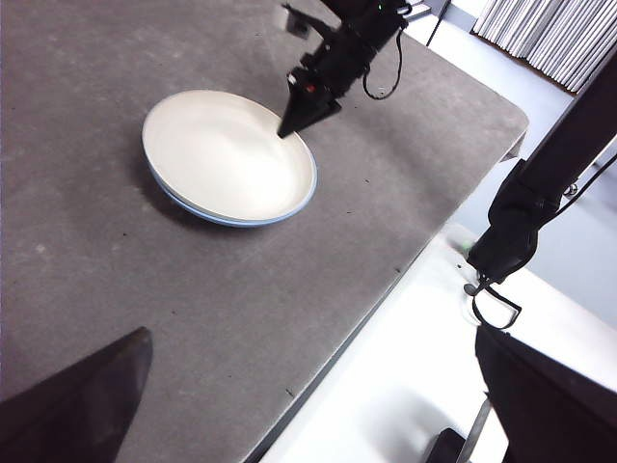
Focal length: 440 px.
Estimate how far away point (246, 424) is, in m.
0.40
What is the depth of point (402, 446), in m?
0.42
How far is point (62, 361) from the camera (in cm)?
38.5
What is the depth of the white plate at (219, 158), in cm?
51.5
